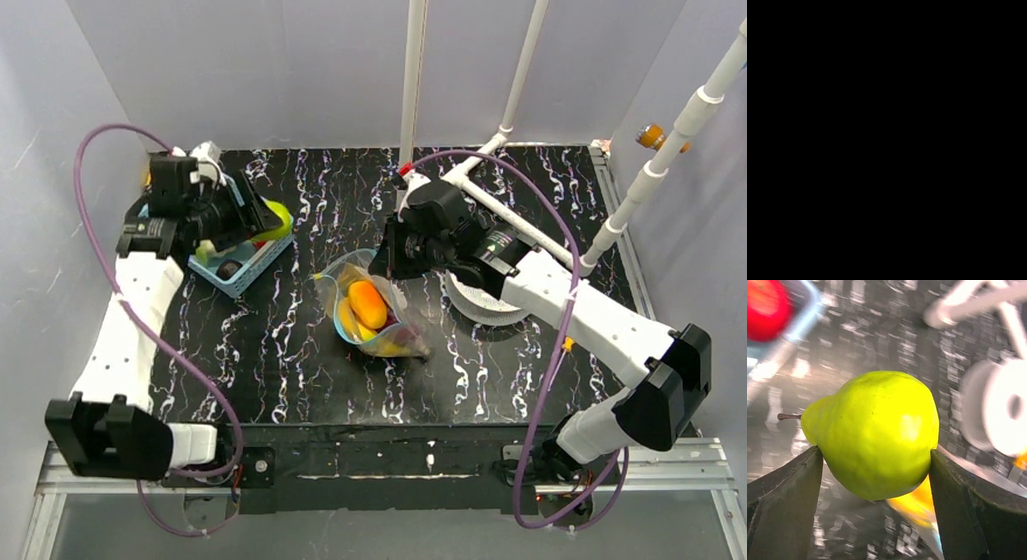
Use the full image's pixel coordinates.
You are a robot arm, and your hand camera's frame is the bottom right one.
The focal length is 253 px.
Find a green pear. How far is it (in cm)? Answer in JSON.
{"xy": [875, 432], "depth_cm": 11.4}
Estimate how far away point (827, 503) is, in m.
0.401
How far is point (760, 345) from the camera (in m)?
0.329
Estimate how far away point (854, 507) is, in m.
0.428
